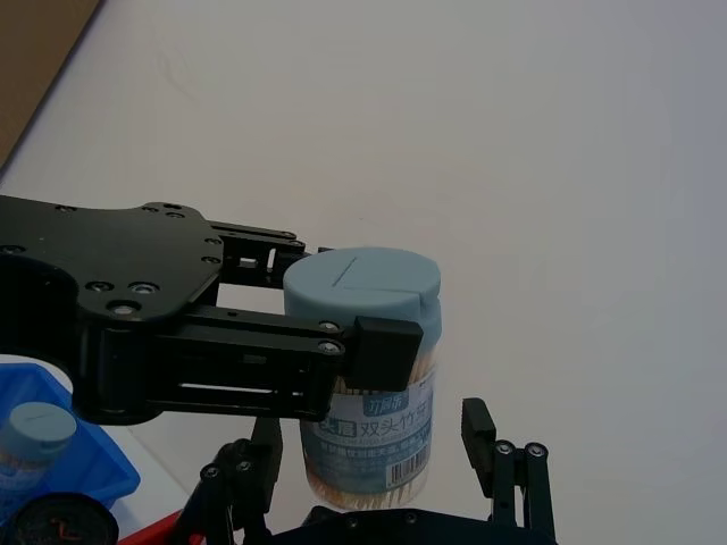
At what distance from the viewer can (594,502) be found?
38.5 centimetres

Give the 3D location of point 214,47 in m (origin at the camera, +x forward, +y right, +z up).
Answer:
(0.593, -0.196, 0.302)

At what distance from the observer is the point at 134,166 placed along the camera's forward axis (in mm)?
613

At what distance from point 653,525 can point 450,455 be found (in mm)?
172

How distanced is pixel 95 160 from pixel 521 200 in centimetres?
58.3

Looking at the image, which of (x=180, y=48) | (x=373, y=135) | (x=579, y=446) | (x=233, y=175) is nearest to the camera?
(x=579, y=446)

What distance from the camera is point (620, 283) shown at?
1.318 ft

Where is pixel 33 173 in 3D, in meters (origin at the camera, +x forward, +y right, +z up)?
(0.680, -0.502, 0.154)

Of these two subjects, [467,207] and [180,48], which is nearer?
[467,207]

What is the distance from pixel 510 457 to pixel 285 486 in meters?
0.401

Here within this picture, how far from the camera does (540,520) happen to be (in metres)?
0.119

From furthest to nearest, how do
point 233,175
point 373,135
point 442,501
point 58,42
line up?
1. point 58,42
2. point 233,175
3. point 373,135
4. point 442,501

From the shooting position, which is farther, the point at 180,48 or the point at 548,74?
the point at 180,48

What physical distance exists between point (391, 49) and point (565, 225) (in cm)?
27.4

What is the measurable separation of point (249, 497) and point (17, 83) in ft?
2.635

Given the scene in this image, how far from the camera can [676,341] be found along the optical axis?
382mm

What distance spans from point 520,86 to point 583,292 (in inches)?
8.47

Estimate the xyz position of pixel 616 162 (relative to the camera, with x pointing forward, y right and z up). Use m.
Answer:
(0.415, 0.238, 0.103)

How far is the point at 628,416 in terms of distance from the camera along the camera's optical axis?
0.386m

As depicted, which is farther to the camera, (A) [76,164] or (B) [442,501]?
(A) [76,164]

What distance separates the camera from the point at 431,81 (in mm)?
485

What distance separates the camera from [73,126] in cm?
66.7

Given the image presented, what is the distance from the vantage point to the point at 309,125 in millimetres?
530
